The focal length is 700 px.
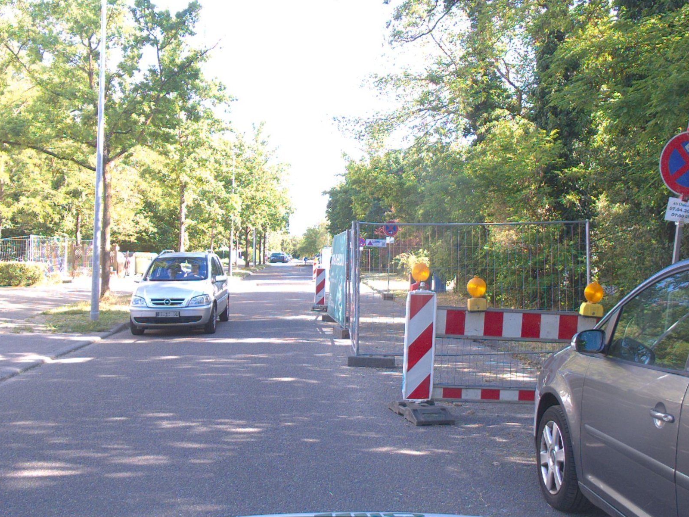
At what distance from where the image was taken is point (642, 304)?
378 cm

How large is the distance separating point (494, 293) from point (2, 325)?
1268cm

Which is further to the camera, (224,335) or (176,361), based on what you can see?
(224,335)

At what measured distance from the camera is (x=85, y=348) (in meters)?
11.9

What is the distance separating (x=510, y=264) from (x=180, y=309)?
7070 mm

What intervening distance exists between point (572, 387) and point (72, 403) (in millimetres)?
5302

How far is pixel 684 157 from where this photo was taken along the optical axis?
6680mm

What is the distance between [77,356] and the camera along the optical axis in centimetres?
1098

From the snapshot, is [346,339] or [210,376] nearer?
[210,376]

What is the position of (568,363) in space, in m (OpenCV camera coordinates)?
(1.43, 0.64, 4.46)

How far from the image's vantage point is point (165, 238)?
6541 centimetres

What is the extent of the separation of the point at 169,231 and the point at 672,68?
61.8 m

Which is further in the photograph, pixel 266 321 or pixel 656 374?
pixel 266 321

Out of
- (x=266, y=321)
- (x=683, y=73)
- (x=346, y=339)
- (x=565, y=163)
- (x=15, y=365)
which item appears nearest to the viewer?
(x=683, y=73)

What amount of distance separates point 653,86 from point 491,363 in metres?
4.83

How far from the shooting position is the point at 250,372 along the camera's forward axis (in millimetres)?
9227

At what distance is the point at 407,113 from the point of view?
24403 millimetres

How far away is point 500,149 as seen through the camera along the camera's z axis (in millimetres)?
17317

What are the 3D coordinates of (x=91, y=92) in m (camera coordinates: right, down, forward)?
(-6.38, -3.99, 17.44)

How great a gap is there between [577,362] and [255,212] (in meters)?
53.4

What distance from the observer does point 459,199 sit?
715 inches

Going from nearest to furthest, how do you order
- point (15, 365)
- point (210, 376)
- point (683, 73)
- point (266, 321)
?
1. point (683, 73)
2. point (210, 376)
3. point (15, 365)
4. point (266, 321)

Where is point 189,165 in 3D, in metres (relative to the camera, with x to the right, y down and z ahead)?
(-6.47, -3.72, 28.95)
